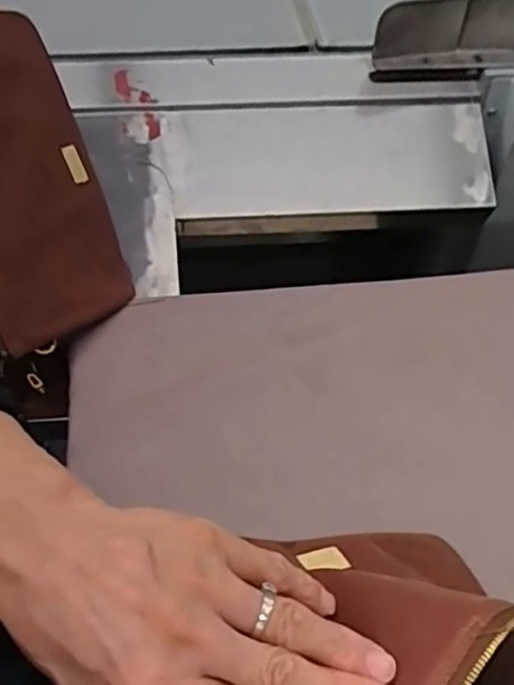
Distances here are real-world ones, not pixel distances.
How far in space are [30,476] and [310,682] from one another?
0.481 feet

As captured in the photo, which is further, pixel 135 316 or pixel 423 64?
pixel 423 64

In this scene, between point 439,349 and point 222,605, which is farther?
point 439,349

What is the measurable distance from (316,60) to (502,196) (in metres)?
0.261

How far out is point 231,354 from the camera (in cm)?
54.5

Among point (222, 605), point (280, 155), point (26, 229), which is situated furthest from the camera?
point (280, 155)

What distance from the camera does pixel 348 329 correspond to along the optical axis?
1.847 ft

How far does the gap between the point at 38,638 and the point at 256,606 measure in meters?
0.084

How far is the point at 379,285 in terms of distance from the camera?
1.998 ft

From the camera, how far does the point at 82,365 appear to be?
1.752 feet

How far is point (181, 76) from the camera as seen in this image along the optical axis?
29.37 inches

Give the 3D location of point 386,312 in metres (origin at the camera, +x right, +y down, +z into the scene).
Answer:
(0.110, -0.024, 0.573)

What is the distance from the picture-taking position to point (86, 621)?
23.1cm

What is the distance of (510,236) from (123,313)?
507mm

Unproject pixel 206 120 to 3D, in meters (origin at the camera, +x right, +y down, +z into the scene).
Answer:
(-0.054, -0.233, 0.735)

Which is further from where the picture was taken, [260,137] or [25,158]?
[260,137]

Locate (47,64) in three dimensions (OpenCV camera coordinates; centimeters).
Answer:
(-16.7, -21.9, 55.6)

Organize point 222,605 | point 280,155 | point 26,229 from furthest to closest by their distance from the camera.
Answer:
point 280,155 → point 26,229 → point 222,605

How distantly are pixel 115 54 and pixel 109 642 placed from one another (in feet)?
2.193

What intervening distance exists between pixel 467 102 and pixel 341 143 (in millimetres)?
151

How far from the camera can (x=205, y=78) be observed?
2.431 feet

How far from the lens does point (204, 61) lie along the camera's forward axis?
0.750m

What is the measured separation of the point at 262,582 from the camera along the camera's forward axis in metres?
0.256
